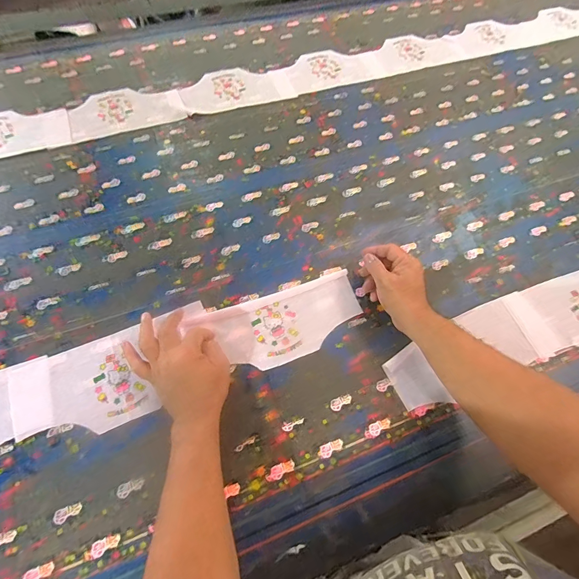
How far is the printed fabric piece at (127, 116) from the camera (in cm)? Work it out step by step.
Edge pixels: (69, 124), (180, 99)
Actual span ≈ 24.7 cm
Apparent span = √((180 - 69)² + (124 - 99)²) = 114 px
Focal length ≈ 330 px
Depth = focal length × actual span / apparent span = 330 × 24.7 / 114 = 71.5 cm
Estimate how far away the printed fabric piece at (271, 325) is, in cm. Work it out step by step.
Edge pixels: (181, 331), (349, 279)
Actual span ≈ 28.1 cm
Apparent span = √((349 - 181)² + (331 - 279)²) = 176 px
Depth = focal length × actual span / apparent span = 330 × 28.1 / 176 = 52.7 cm
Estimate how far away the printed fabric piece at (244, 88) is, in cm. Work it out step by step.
Edge pixels: (180, 98), (287, 77)
Actual span ≈ 25.1 cm
Apparent span = √((287 - 180)² + (98 - 77)²) = 109 px
Depth = focal length × actual span / apparent span = 330 × 25.1 / 109 = 76.0 cm
